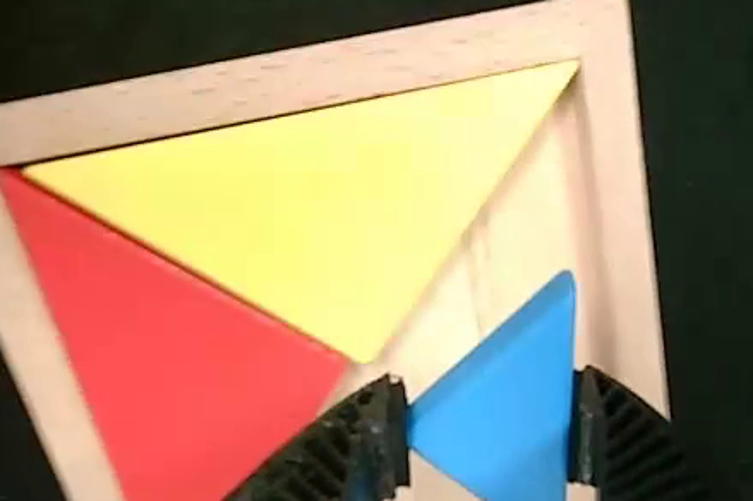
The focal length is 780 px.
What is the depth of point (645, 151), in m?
0.16
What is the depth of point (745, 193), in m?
0.17
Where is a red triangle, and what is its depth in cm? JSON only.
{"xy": [198, 385], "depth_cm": 15.4}
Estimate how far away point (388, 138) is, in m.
0.14
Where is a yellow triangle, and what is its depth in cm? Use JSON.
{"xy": [325, 215], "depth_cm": 14.8}
